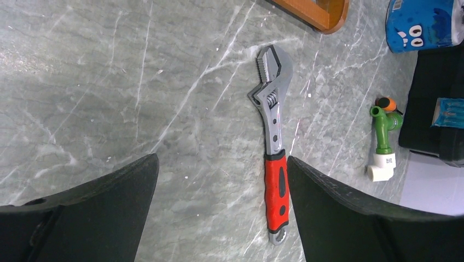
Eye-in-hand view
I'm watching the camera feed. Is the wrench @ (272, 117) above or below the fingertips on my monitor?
In the image, the wrench @ (272, 117) is above the fingertips.

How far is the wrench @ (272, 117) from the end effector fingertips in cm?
About 13.9 centimeters straight-line.

